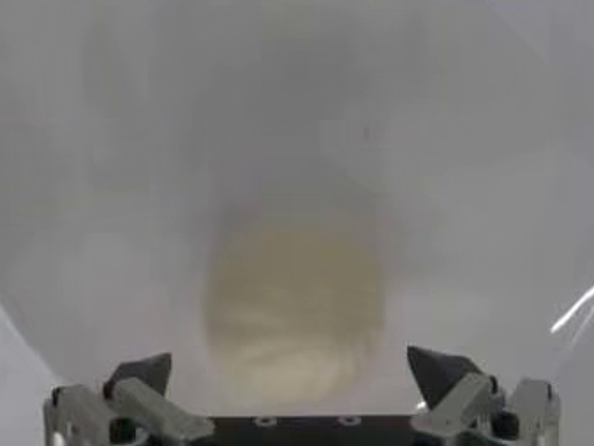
So how far is the surface at column 388, row 395 from the surface at column 587, row 337?

Around 4.8 inches.

distance from camera to the surface at column 452, row 152?

Around 11.0 inches.

What's the range from the camera to the surface at column 566, row 29?

Around 11.0 inches.

Distance from the surface at column 309, row 29 to the surface at column 452, row 152?

Around 3.5 inches.

Depth of the surface at column 388, row 395 from the viewer?

Around 11.3 inches.

The surface at column 309, row 29 closer than 14 inches to the lens? Return a boolean.

True

Is the surface at column 587, row 337 nearer than 30 inches to the camera or not? Return a boolean.

True

Determine the distance from the surface at column 457, row 242 to the surface at column 508, row 6.

Around 4.4 inches.

